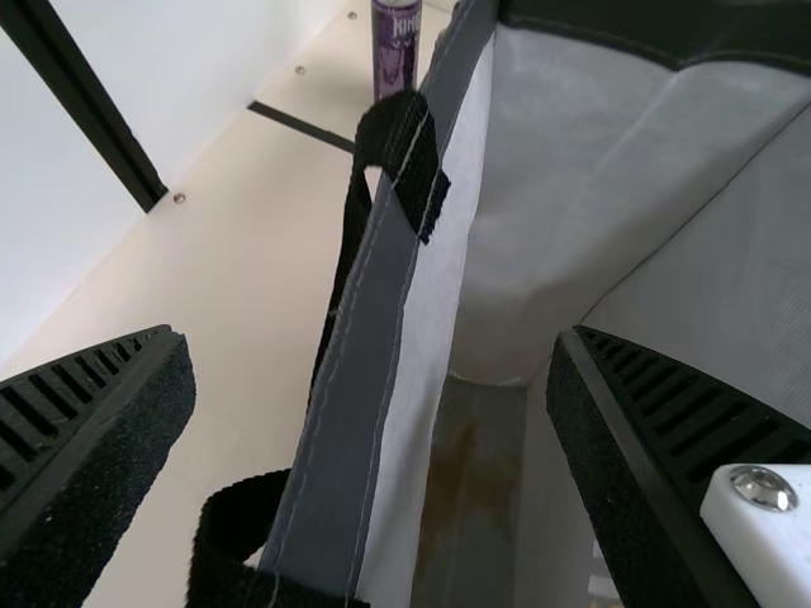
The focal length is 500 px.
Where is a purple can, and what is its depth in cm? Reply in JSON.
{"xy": [393, 57], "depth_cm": 57.6}
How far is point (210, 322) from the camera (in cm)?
52.2
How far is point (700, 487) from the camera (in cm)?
7.0
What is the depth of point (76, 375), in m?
0.089
